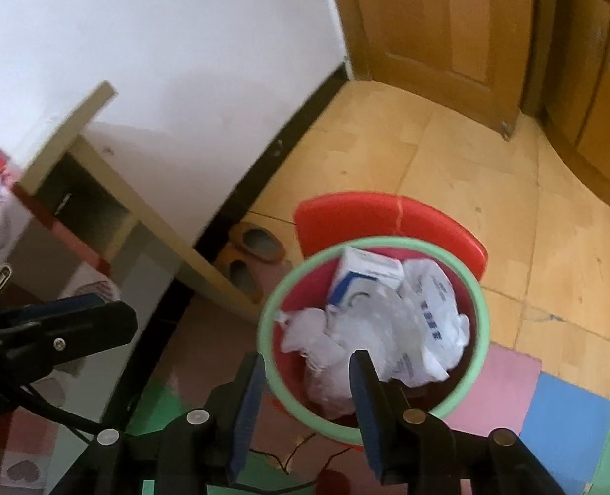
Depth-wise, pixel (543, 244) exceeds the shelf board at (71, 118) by 52.7 cm.
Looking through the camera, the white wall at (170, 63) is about 64.7 cm away.
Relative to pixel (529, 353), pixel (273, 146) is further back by 52.8 cm.
